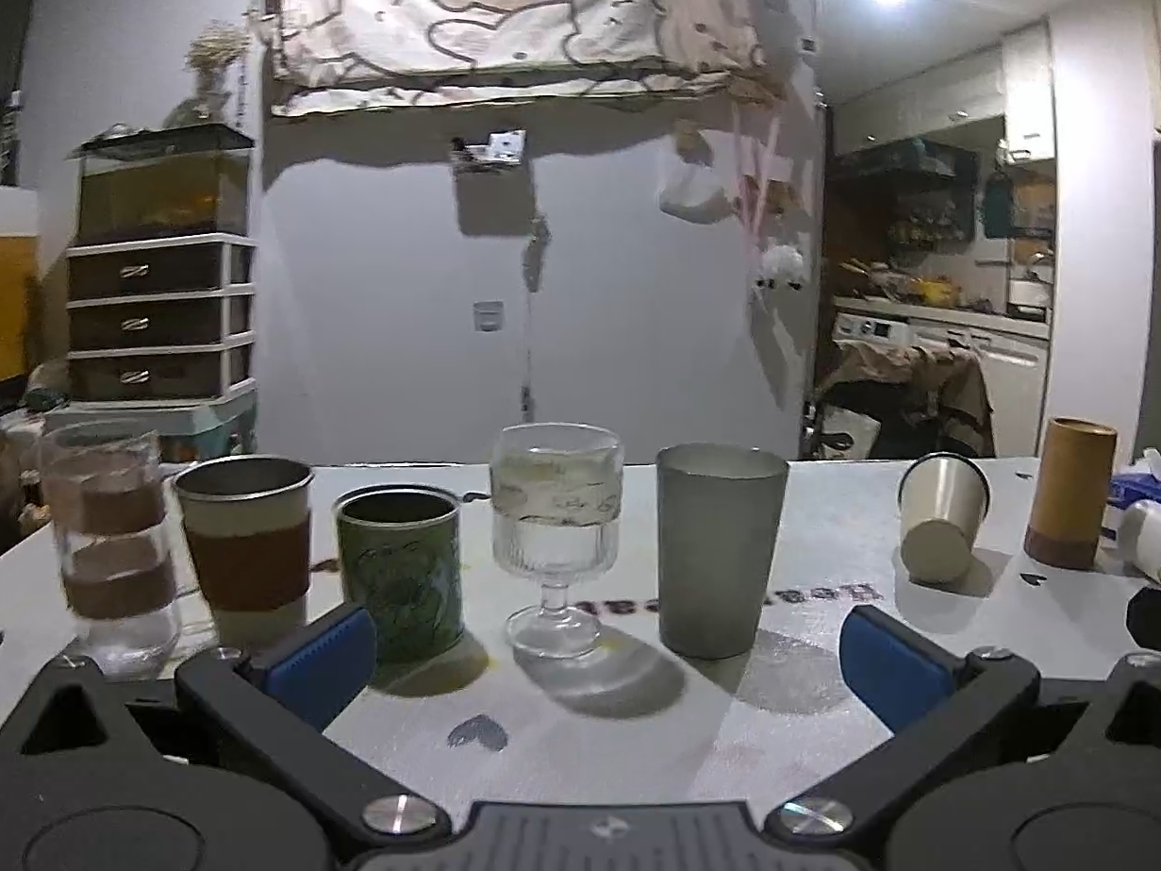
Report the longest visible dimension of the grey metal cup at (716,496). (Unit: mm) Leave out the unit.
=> 123
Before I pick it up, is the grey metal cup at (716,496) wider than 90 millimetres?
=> no
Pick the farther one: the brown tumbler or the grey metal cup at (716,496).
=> brown tumbler
